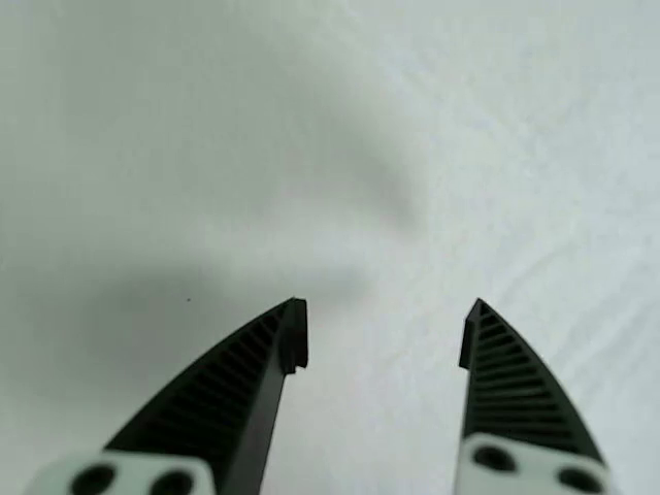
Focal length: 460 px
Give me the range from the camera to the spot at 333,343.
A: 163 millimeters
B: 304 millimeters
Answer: A
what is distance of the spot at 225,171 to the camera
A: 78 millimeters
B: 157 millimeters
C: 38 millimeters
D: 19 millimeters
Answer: B
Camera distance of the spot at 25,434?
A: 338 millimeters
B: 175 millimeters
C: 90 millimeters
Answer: B
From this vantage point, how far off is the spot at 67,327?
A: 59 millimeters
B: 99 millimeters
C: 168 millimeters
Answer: C
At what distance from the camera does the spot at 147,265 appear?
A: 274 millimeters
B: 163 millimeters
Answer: B
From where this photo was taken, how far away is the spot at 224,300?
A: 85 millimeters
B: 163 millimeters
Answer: B
